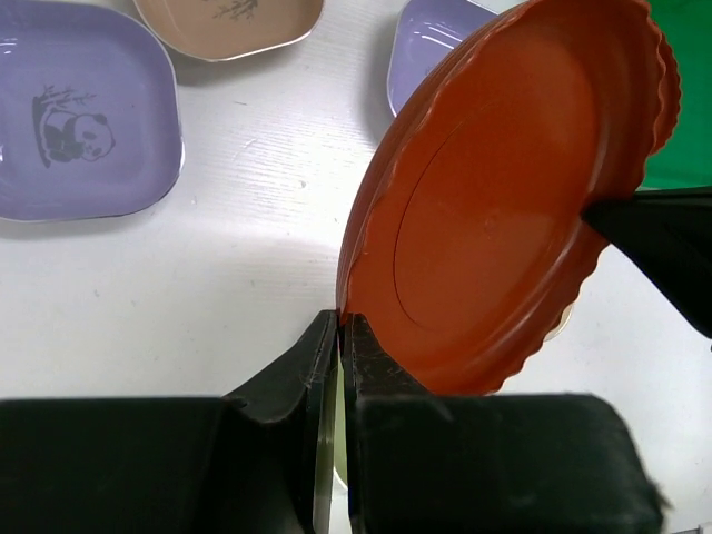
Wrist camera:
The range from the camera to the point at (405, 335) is 176 millimetres.
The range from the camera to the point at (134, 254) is 326 millimetres.
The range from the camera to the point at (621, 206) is 206 millimetres.
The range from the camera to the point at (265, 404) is 73 millimetres.
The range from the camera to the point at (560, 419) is 33 millimetres.
